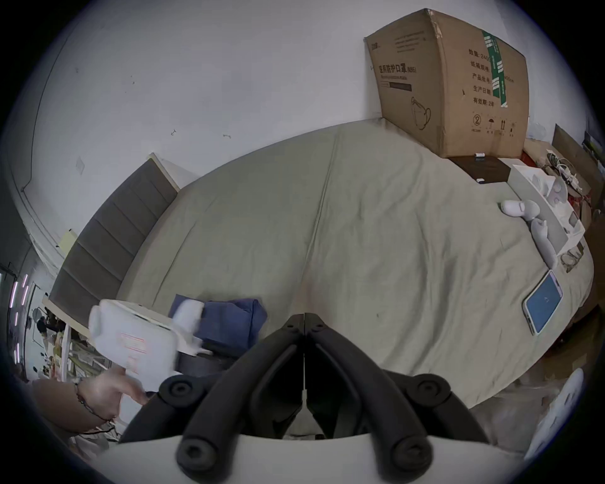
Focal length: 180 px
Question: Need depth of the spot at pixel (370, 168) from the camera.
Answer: approximately 0.477m

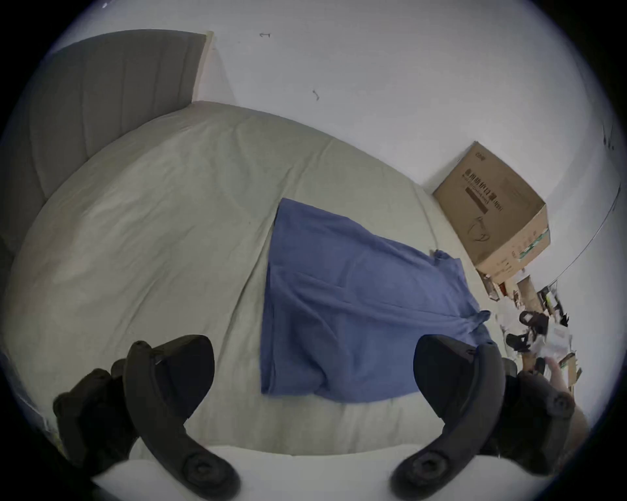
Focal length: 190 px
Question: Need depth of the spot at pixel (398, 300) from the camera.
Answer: approximately 0.318m

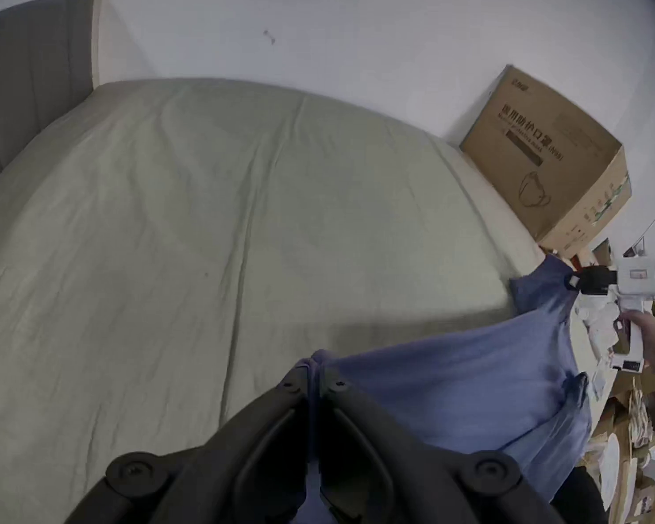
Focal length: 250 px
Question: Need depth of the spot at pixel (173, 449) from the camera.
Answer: approximately 0.133m

